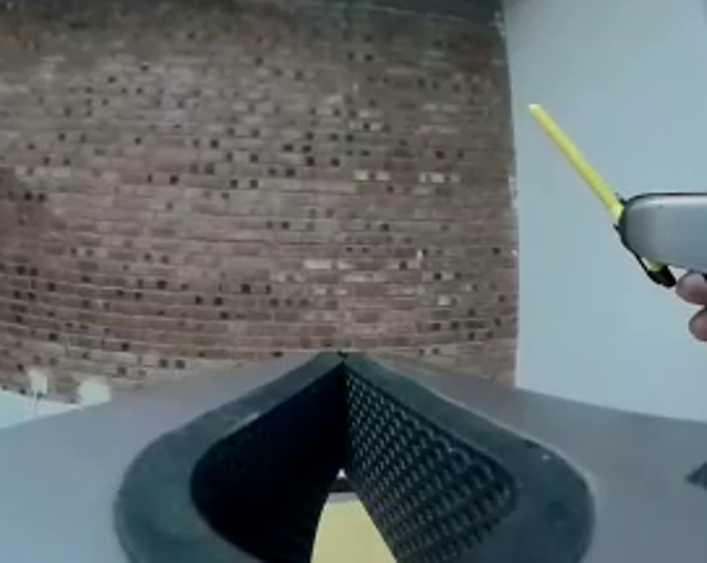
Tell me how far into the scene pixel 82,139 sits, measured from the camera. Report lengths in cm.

By my estimate, pixel 82,139 is 144 cm from the camera.

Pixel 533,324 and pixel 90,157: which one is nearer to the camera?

For pixel 533,324 versus pixel 90,157, closer to the camera is pixel 90,157.

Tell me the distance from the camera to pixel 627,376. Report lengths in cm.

The distance from the camera to pixel 627,376 is 127 cm.

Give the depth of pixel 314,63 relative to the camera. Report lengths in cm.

Measured from the camera, pixel 314,63 is 159 cm away.

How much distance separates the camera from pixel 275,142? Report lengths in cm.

The picture puts pixel 275,142 at a depth of 161 cm.

